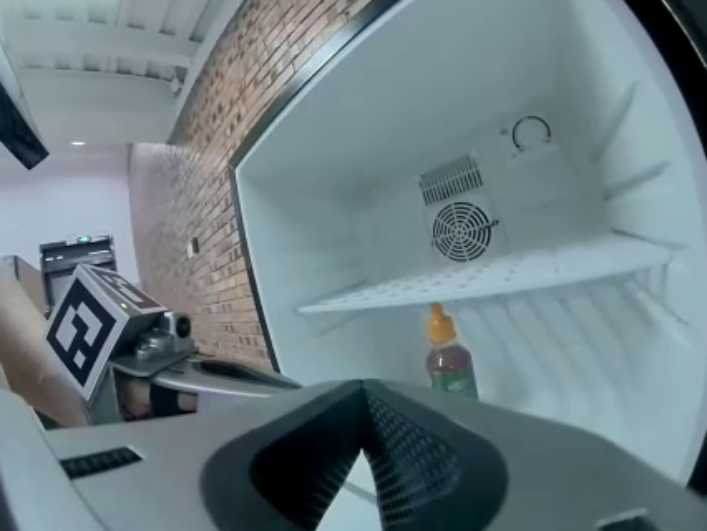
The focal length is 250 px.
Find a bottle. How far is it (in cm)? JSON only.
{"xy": [452, 357], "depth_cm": 26.1}
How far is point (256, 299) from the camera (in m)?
0.306
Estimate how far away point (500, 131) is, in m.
0.274
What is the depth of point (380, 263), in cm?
42.0
